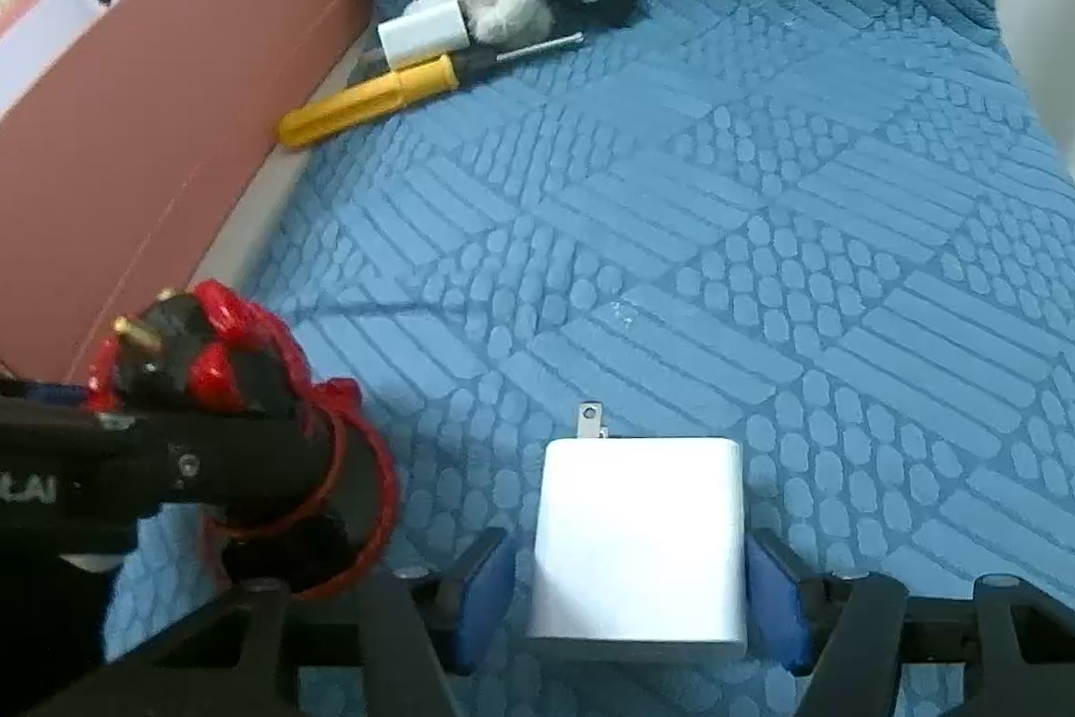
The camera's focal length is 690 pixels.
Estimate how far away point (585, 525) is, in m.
0.14
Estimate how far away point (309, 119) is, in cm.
30.4
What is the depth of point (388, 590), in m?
0.09
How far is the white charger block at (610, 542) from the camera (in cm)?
14.1
